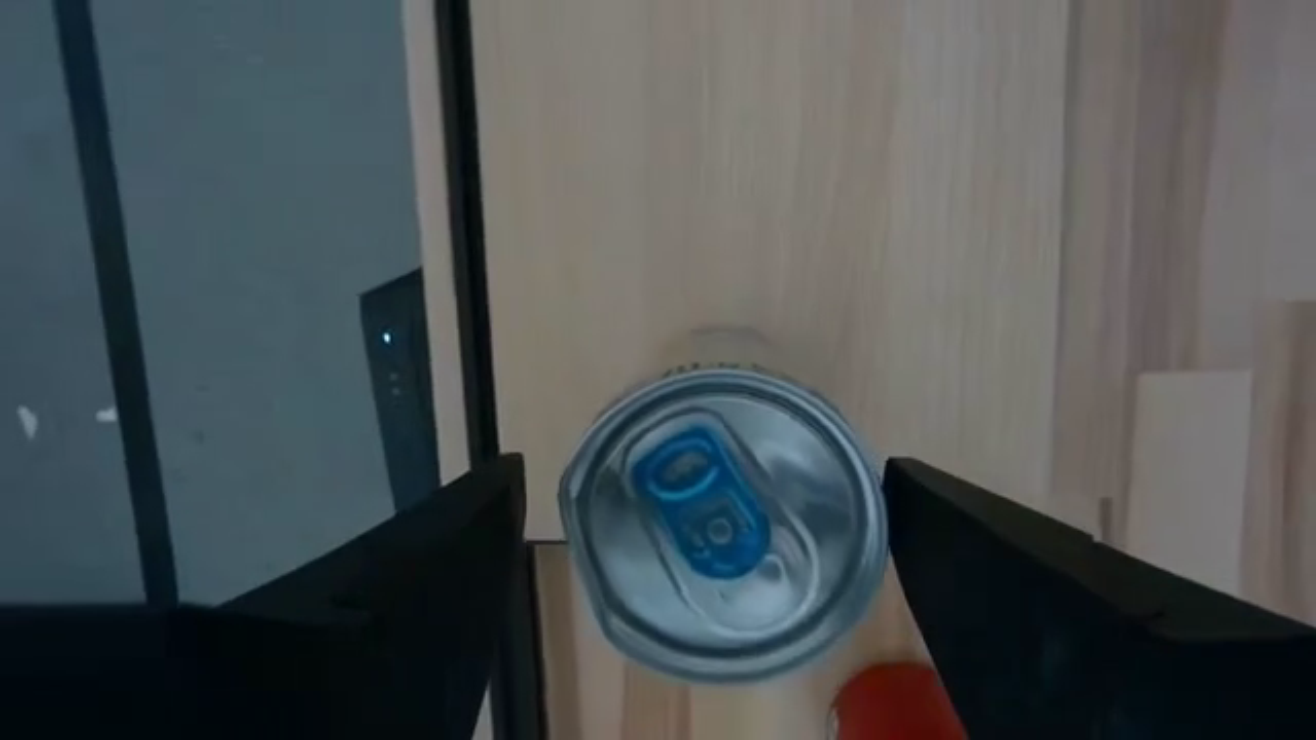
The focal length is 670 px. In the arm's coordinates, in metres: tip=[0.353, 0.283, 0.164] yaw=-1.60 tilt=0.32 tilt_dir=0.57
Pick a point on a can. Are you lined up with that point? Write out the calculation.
Can: at (720, 494)
Spot straight below the gripper: (724, 493)
Error right in the image: about 0.000 m
Error up in the image: about 0.002 m
Image right, in the arm's axes = (cos(yaw), sin(yaw)) = (cos(-1.60), sin(-1.60)) = (-0.029, -1.000)
Image up, in the arm's axes = (-sin(yaw), cos(yaw)) = (1.000, -0.029)
Move = error right * image right + error up * image up = 0.000 * (-0.029, -1.000) + 0.002 * (1.000, -0.029) = (0.002, 0.000) m
New position = tip + move = (0.353, 0.283) + (0.002, 0.000) = (0.355, 0.283) m
Distance to move = sqrt(0.002^2 + 0.000^2) = 0.002 m
Lined up (within 0.02 m)? 0.002 < 0.02, so yes
